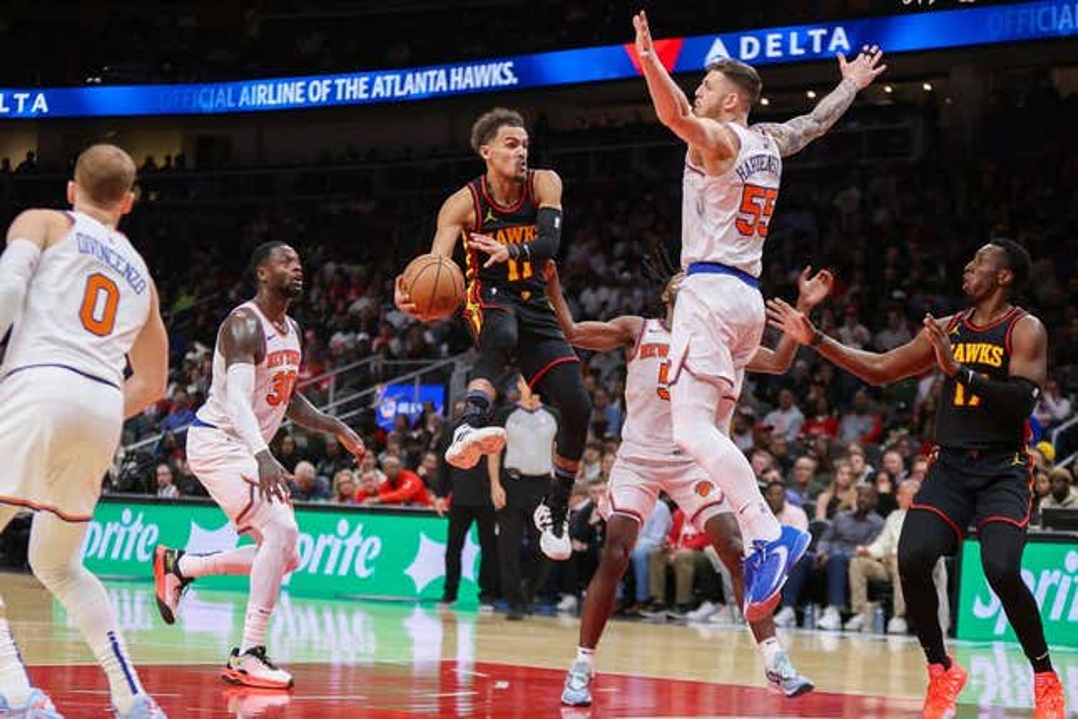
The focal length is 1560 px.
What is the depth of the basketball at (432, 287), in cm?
764.1
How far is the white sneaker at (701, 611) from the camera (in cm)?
1472.7
